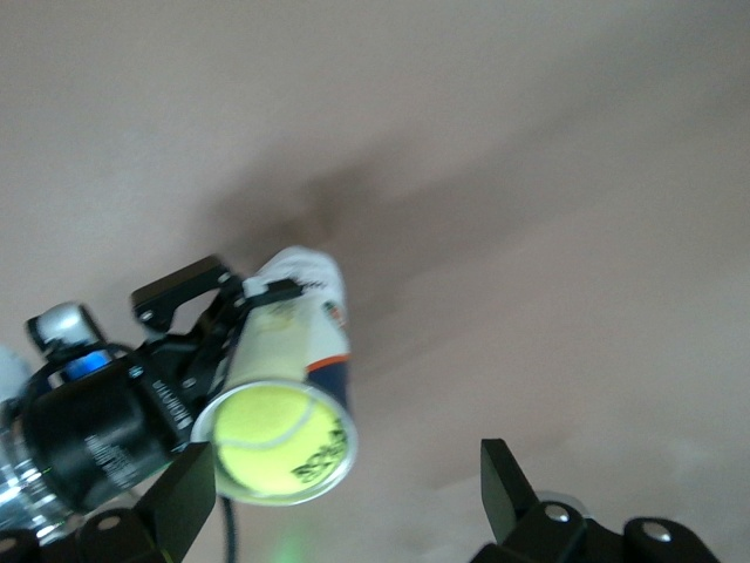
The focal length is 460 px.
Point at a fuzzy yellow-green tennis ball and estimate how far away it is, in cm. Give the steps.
Position in the image: (279, 440)
Edges: (213, 440), (345, 440)
Span in the image = 345 − 213 = 132 px
True span ≈ 6.2 cm
Distance = focal length × true span ÷ span in the image = 460 × 6.2 ÷ 132 = 21.6 cm
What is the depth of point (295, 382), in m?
0.202
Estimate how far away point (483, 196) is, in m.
0.391
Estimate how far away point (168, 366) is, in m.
0.266
